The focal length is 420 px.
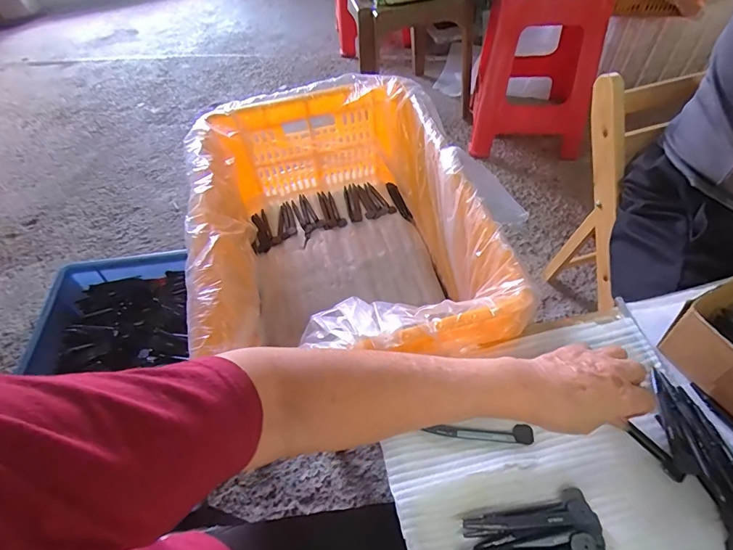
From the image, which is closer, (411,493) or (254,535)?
(411,493)

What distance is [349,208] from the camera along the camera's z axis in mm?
764

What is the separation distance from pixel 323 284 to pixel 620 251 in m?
0.501

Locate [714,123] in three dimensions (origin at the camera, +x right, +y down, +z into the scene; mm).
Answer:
(467, -203, 563)

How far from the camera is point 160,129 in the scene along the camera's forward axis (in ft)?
5.033

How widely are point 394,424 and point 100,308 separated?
0.607m

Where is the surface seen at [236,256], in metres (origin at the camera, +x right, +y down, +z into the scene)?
(-0.166, -0.024, 0.532)

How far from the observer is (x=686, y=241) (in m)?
0.591

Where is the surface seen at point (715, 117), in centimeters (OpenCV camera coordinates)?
(46.9, -21.2, 56.3)

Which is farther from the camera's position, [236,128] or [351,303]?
[236,128]

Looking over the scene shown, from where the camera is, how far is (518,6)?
3.377 ft

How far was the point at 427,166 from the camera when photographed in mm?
601

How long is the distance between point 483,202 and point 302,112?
13.61 inches

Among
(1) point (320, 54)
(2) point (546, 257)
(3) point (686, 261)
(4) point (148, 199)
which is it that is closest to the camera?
(3) point (686, 261)

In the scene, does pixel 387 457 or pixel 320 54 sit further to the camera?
pixel 320 54

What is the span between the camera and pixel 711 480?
32.2 cm

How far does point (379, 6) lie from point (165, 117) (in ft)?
2.917

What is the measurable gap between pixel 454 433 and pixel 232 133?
533 millimetres

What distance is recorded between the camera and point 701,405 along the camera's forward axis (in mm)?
362

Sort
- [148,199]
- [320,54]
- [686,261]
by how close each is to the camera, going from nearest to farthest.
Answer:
[686,261], [148,199], [320,54]

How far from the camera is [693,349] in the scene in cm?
36.8

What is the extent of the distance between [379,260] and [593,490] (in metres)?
0.437

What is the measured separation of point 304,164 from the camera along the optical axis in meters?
0.755
